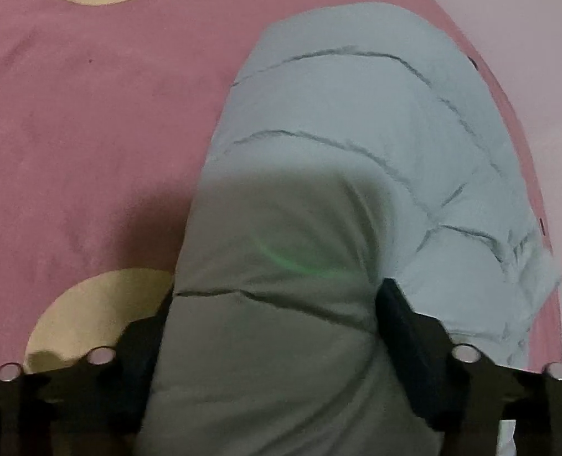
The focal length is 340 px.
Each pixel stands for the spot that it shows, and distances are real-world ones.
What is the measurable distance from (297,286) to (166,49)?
4.88 inches

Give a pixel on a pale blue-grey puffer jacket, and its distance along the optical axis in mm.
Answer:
[340,154], 113 mm

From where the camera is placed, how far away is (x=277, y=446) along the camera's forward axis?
0.216 ft

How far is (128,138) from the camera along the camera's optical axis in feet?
0.39

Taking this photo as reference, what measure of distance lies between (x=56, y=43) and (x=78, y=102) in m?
0.03

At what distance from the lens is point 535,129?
759 mm

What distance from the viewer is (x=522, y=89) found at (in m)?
0.66

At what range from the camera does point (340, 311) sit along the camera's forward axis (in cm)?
9.1

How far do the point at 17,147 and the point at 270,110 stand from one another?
0.10 meters

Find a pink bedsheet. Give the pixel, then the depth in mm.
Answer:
(8, 111), 90 mm

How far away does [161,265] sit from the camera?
0.12 metres

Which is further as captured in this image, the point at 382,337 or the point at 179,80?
the point at 179,80

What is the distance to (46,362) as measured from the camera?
82 millimetres

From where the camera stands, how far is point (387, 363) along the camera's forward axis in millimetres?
90

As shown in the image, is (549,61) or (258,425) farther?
(549,61)

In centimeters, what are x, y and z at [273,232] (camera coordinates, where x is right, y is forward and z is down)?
(-0.2, 9.6, 0.1)

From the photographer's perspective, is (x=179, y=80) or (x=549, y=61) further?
(x=549, y=61)

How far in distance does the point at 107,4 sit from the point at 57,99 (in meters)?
0.06

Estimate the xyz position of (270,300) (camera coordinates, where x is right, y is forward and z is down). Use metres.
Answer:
(-0.003, 0.086, 0.018)
